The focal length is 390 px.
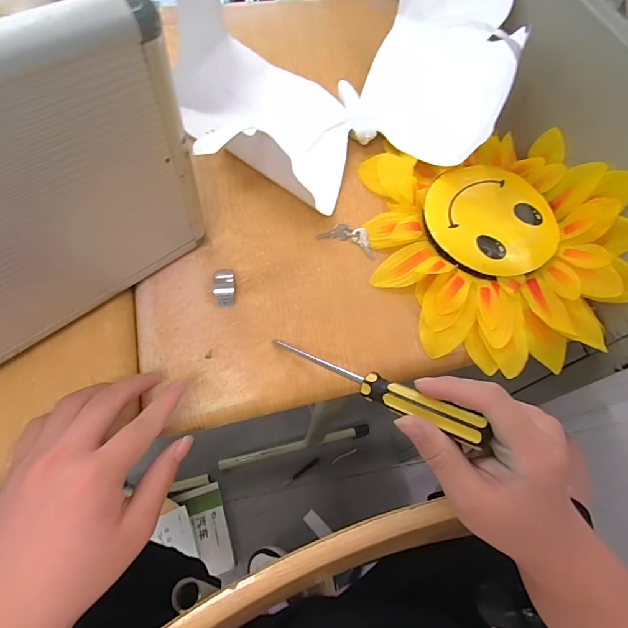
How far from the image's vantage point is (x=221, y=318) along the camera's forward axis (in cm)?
33.5

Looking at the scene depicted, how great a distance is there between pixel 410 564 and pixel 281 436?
23.05 inches

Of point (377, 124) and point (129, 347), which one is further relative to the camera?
point (377, 124)

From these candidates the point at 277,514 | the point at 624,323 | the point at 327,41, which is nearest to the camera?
the point at 624,323

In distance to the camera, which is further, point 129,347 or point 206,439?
point 206,439

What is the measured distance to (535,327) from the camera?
1.127 ft

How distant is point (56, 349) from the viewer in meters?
0.311

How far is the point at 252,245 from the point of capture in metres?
0.368

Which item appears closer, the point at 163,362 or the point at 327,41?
the point at 163,362

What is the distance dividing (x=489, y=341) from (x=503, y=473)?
14.2 centimetres

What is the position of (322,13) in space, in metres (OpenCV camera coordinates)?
(0.012, -0.417, 0.546)

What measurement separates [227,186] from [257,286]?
12.2 centimetres

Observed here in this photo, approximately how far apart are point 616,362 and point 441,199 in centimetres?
21.9

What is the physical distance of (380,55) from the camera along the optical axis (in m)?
0.457

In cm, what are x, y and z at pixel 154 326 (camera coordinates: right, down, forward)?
(-13.3, 1.0, 32.7)

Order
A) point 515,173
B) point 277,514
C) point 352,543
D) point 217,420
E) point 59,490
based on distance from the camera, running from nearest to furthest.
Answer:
point 59,490 → point 352,543 → point 217,420 → point 515,173 → point 277,514

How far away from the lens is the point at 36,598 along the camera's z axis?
0.191 metres

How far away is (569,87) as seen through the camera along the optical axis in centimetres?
35.8

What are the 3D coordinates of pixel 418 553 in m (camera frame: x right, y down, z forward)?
(0.107, 0.244, 0.400)

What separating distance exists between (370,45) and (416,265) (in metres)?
0.344

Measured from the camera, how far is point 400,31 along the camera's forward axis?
45.3 cm

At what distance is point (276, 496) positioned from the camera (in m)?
0.911

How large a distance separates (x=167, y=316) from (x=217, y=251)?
2.99 inches
